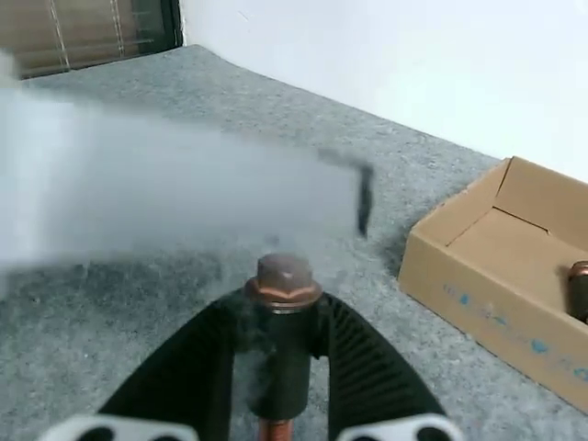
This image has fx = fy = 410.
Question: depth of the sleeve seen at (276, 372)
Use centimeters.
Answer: Its depth is about 11.3 cm.

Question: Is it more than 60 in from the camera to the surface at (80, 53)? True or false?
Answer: False.

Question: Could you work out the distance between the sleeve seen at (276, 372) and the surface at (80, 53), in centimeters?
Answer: Roughly 72.5 cm.

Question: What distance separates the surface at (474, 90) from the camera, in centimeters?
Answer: The surface at (474, 90) sits about 44.6 cm away.

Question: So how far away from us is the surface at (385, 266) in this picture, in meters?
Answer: The camera is 0.307 m from the surface at (385, 266).

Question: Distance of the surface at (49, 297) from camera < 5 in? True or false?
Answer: False.

